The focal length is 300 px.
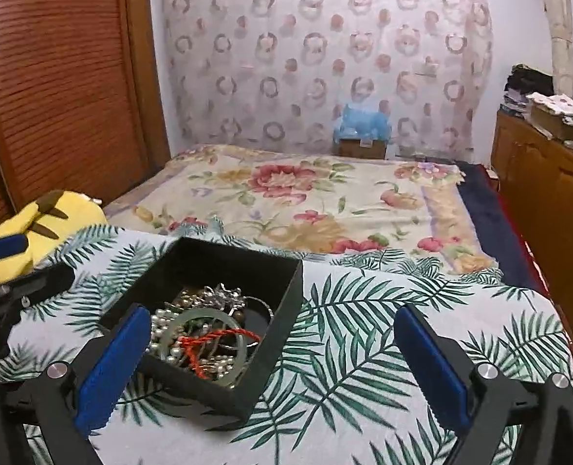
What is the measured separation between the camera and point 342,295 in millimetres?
288

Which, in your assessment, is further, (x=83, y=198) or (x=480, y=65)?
(x=480, y=65)

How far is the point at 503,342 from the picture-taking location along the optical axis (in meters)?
0.213

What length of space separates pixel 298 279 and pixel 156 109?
87.73 inches

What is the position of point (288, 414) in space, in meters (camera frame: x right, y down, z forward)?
(0.003, 0.133, 0.191)

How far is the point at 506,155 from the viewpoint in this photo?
5.039 feet

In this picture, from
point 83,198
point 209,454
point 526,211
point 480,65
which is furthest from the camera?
point 480,65

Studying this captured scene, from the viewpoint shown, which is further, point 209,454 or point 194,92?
point 194,92

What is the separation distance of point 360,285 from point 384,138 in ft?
5.714

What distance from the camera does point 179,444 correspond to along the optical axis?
6.58 inches

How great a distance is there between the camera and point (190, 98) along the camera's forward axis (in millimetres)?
2046

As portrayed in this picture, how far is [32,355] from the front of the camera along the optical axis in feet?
0.697

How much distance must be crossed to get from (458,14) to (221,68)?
5.593 feet

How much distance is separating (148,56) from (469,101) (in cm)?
226.7

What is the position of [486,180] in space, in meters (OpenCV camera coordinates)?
(0.882, -0.219, 1.093)

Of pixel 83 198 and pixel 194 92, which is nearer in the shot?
pixel 83 198

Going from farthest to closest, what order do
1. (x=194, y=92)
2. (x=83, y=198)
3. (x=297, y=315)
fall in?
(x=194, y=92), (x=83, y=198), (x=297, y=315)

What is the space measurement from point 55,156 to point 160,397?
38.73 inches

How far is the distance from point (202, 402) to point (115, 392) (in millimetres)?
139

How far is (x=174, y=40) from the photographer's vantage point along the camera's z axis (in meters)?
1.792

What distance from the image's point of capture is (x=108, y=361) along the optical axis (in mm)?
74

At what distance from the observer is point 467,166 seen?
4.040 ft

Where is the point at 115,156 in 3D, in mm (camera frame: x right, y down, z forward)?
(-718, -319, 1090)
